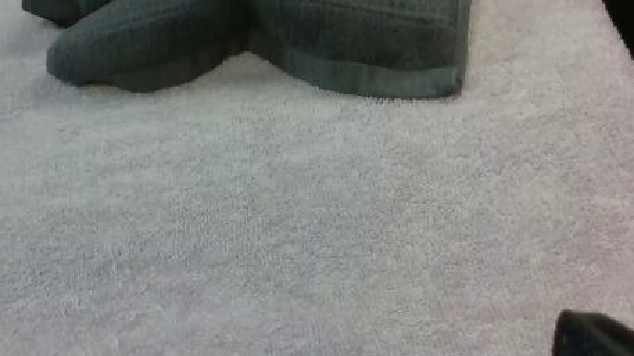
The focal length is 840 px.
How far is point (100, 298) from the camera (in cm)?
42.3
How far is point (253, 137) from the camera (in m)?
0.476
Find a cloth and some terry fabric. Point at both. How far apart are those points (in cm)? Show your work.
Cloth: at (260, 294), depth ≈ 39.9 cm
Terry fabric: at (355, 17), depth ≈ 48.4 cm
Offset in the image plane ≈ 16.1 cm
Depth offset = 48.4 - 39.9 = 8.5 cm
Distance = √(offset in the image plane² + depth offset²) = √(16.1² + 8.5²) = 18.2 cm
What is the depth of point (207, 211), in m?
0.445
